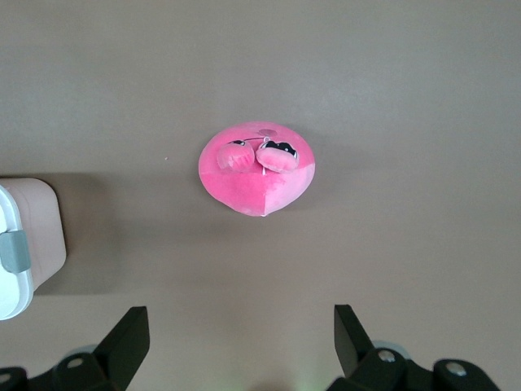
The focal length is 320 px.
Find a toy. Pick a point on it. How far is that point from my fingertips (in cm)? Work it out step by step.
Where the fingertips would meet: at (241, 311), depth ≈ 16.4 cm
Toy: at (256, 168), depth ≈ 42.8 cm
Forward = object depth - fingertip depth = 42.8 - 16.4 = 26.4 cm
Right of the fingertips ≈ 0.3 cm
Down from the fingertips ≈ -9.8 cm
Distance = sqrt(forward^2 + right^2 + down^2) = sqrt(26.4^2 + 0.3^2 + (-9.8)^2) = 28.2 cm
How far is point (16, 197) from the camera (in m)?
0.497
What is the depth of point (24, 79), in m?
0.573
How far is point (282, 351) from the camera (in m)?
0.672
